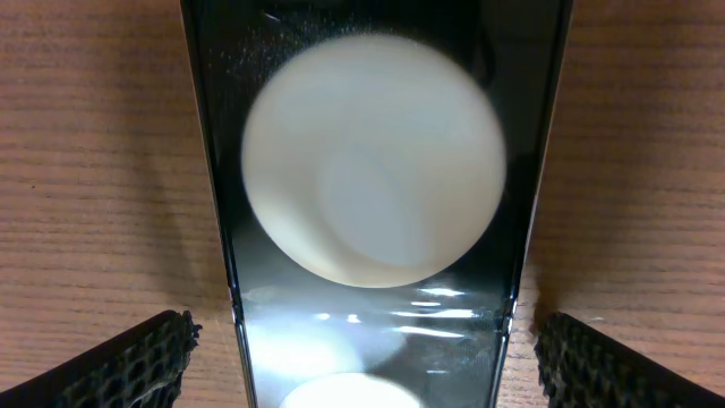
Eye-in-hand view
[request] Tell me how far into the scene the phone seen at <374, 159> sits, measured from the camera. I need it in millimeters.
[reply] 75
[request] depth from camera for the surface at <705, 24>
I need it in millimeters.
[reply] 70
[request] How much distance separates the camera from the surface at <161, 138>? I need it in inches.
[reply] 3.4
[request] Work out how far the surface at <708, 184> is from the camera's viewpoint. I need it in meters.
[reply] 0.081
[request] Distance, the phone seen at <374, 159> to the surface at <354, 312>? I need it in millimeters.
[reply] 40
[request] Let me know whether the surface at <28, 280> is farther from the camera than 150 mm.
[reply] No.
